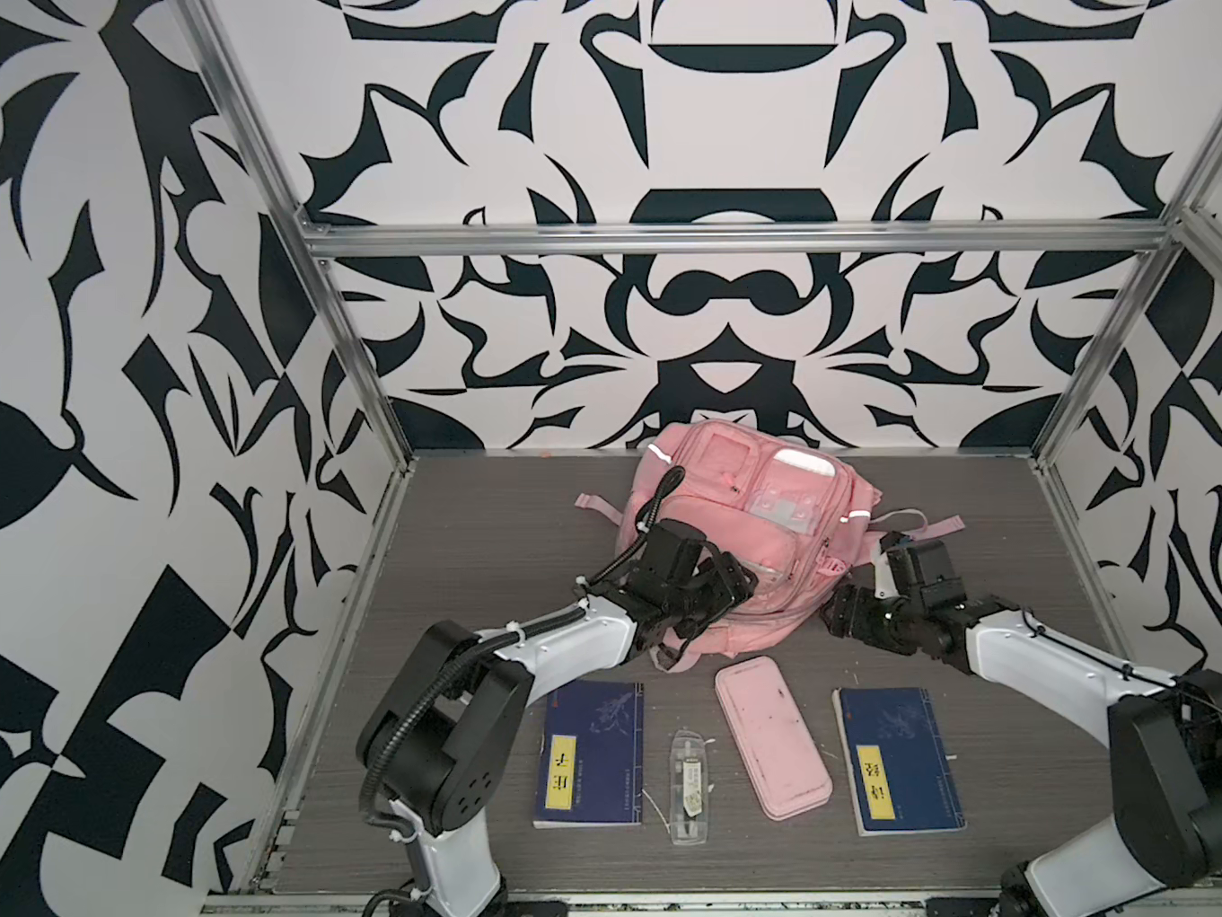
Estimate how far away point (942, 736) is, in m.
0.909
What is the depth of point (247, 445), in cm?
85.9
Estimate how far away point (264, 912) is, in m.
0.783
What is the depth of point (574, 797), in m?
0.838
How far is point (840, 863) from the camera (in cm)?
81.1
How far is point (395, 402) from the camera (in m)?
1.196
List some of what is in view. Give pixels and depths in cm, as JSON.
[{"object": "clear plastic packet", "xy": [688, 752], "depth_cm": 88.5}, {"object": "pink pencil case", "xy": [786, 769], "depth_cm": 85.6}]
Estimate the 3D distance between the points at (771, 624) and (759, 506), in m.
0.226
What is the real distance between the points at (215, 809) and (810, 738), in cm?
72.0
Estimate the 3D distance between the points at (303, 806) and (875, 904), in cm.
70.9
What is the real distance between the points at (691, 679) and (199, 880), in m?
0.609
